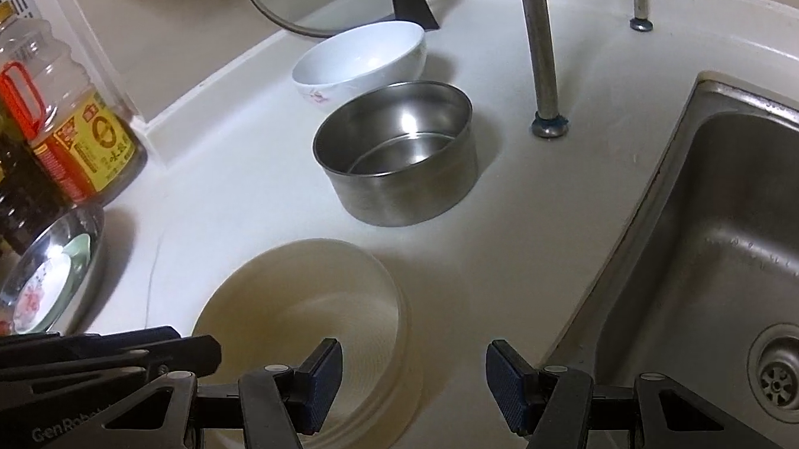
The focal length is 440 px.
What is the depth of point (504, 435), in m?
0.19
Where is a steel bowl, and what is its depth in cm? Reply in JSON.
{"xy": [395, 153], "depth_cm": 35.0}
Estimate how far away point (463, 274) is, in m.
0.26
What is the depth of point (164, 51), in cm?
40.4
